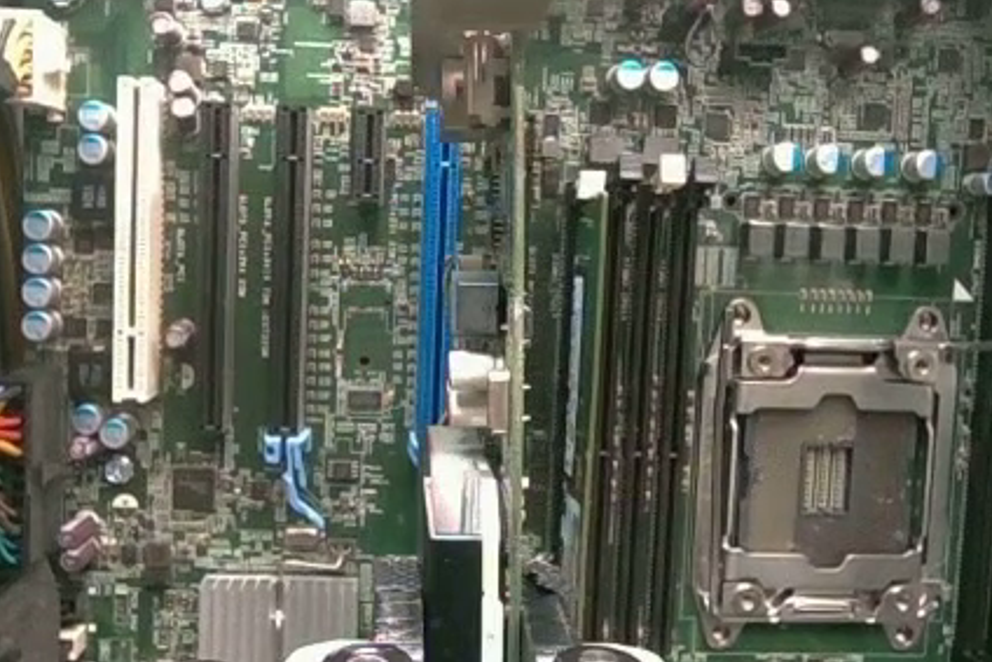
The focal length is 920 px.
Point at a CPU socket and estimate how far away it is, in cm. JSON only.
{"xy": [824, 454], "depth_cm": 26.6}
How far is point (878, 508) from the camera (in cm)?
26.8
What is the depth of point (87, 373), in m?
0.252
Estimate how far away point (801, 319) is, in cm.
26.5
